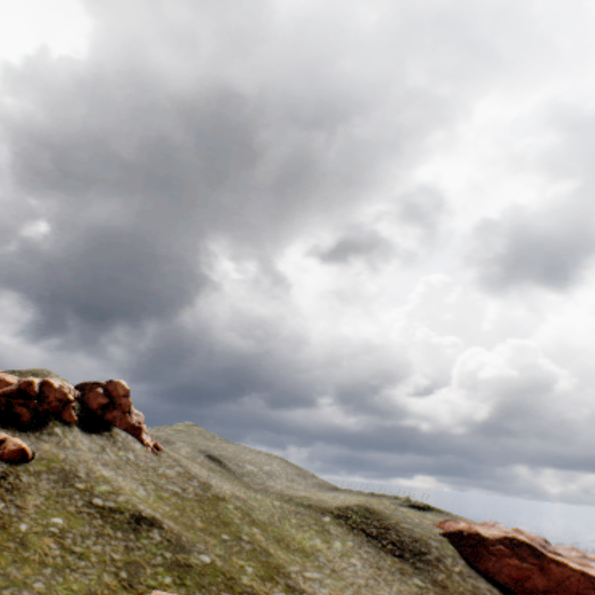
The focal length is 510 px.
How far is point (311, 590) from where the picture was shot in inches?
1996

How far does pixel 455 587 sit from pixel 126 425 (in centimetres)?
4827

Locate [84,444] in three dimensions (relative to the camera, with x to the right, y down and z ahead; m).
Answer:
(-27.12, 18.94, 62.81)

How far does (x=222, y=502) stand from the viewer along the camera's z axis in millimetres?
65182

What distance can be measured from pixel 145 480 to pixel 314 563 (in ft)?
73.9

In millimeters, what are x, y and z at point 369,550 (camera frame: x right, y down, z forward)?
(8662, 32253, 65362)

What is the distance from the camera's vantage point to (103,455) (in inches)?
2516

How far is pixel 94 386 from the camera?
243 ft

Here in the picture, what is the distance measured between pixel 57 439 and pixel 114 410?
42.7 feet

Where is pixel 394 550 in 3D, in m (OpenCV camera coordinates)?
(12.14, 32.94, 67.01)

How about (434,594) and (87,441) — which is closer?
(434,594)

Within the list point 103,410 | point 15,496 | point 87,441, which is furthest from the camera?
point 103,410

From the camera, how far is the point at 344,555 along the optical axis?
204 ft

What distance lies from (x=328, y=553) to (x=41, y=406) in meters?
39.8

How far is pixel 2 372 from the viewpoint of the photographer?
6816cm

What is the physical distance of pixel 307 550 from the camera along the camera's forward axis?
198 ft

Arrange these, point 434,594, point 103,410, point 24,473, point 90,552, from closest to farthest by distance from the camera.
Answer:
point 90,552
point 24,473
point 434,594
point 103,410

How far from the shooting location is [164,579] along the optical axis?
44.5 metres

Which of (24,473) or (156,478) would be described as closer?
(24,473)

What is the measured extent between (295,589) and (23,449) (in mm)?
31732

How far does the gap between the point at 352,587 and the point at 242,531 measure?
44.2 feet

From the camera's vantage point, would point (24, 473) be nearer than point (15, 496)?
No

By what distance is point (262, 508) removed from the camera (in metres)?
69.0
